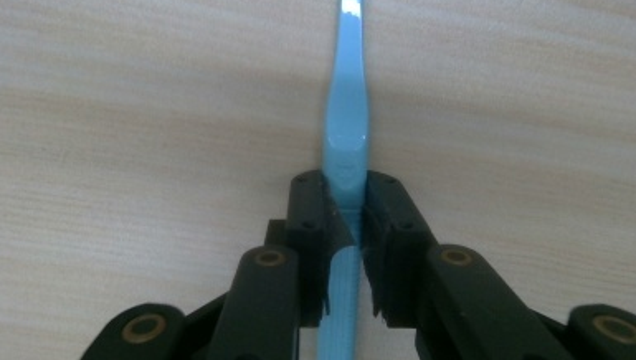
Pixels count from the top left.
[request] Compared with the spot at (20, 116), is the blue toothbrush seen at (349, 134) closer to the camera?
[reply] yes
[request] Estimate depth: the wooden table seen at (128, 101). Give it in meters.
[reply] ~0.109 meters
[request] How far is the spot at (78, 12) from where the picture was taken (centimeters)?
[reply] ~10.2 centimeters
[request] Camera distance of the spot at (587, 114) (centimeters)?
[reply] ~10.5 centimeters
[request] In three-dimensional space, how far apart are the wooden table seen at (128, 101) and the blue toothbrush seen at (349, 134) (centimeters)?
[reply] ~7.0 centimeters
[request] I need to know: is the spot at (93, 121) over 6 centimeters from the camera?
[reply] yes
